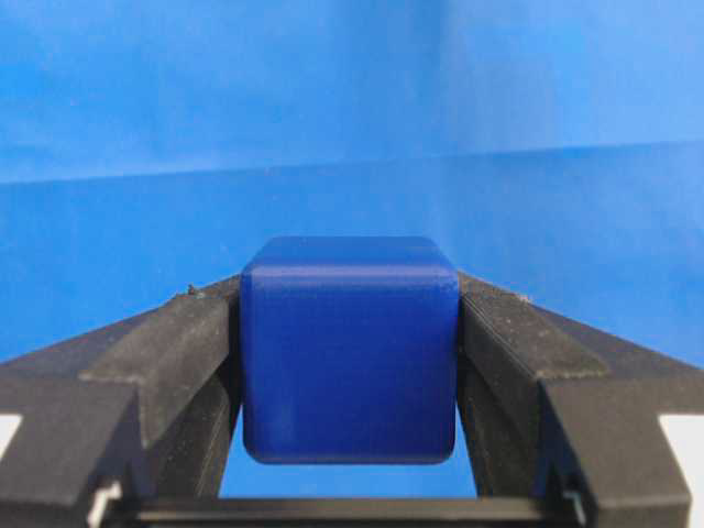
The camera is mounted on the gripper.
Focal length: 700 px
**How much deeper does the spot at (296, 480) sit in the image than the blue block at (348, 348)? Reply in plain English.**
The spot at (296, 480) is more remote from the camera than the blue block at (348, 348) by 23.2 centimetres.

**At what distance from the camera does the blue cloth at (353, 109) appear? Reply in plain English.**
Seen from the camera, the blue cloth at (353, 109) lies at a depth of 36.3 centimetres.

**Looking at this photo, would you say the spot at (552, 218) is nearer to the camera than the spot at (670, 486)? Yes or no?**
No.

